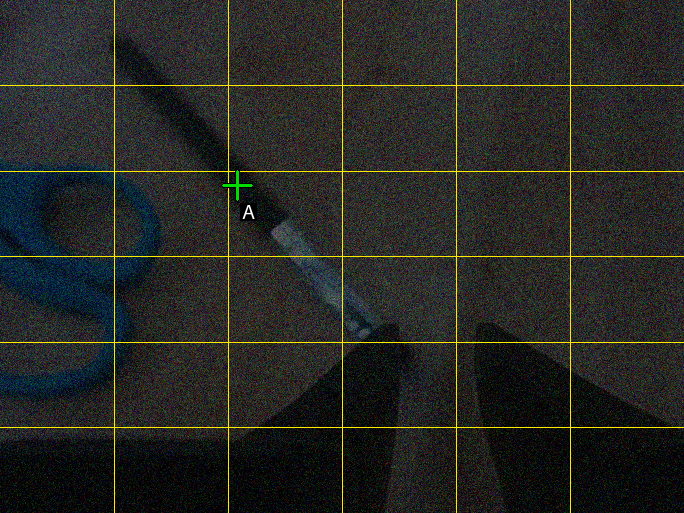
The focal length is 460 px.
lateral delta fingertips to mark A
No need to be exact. Left 2 inches.
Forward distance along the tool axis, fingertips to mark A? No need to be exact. Approximately 1 inch.
